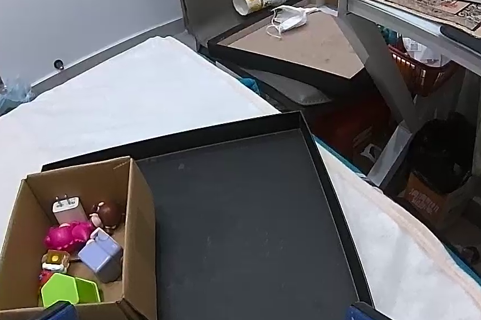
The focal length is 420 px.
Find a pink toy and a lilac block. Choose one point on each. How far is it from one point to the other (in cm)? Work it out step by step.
Pink toy: pixel (66, 236), depth ≈ 51.2 cm
Lilac block: pixel (101, 255), depth ≈ 46.9 cm
Difference across the image ≈ 6.2 cm
Depth difference = 51.2 − 46.9 = 4.3 cm
Distance = √(difference across the image² + depth difference²) = √(6.2² + 4.3²) = 7.5 cm
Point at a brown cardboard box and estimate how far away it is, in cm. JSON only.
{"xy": [143, 228], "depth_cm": 48.0}
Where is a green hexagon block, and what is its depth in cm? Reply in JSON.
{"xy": [68, 290], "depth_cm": 42.4}
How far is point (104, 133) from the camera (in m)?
0.717
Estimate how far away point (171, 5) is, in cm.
186.8
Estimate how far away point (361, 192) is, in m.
0.527
